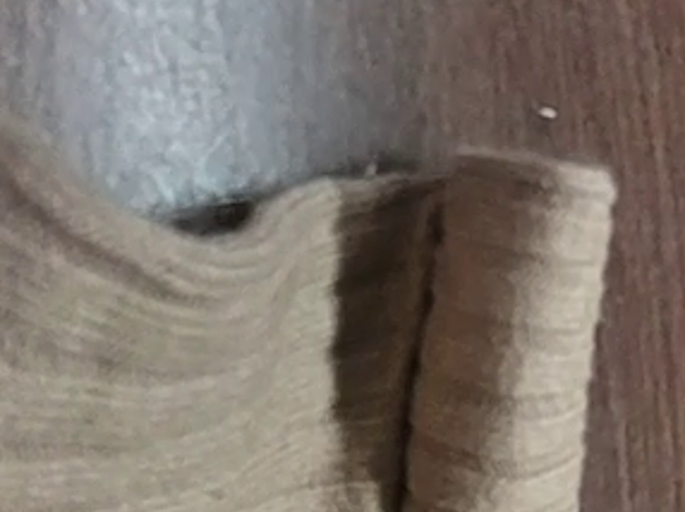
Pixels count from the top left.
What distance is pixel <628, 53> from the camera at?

0.13 m.

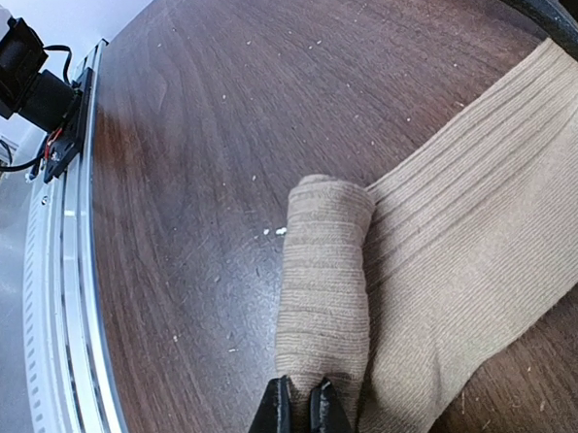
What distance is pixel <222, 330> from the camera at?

0.13 m.

